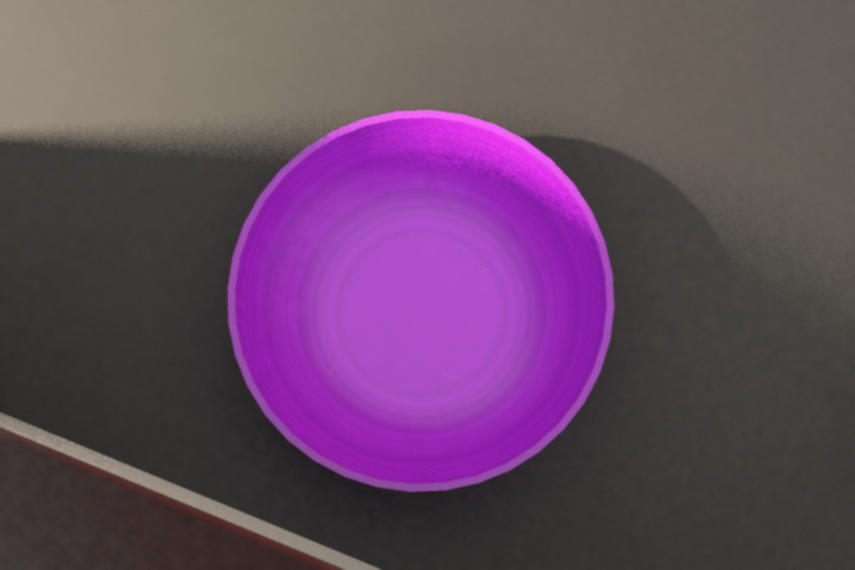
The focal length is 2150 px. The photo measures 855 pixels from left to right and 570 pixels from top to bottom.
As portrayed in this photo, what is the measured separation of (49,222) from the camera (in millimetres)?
950

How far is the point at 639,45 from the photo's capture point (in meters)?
0.962

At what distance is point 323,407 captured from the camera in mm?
919

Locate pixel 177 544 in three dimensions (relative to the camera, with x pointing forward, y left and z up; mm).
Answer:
(922, 107, -111)

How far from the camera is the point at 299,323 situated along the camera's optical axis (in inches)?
36.65

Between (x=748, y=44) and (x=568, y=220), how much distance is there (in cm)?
12.3

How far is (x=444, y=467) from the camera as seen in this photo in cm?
90.3

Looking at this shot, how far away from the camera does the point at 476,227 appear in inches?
37.11

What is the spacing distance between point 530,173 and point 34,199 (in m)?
0.221

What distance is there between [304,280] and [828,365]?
0.231 m

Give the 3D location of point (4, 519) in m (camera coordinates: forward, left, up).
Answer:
(0.924, 0.182, -0.101)

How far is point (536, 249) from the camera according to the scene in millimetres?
933

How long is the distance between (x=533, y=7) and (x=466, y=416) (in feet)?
0.616

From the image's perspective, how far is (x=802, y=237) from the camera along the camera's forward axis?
0.946 metres

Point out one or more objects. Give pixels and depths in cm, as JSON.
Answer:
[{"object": "bowl", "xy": [420, 301], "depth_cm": 93.8}]
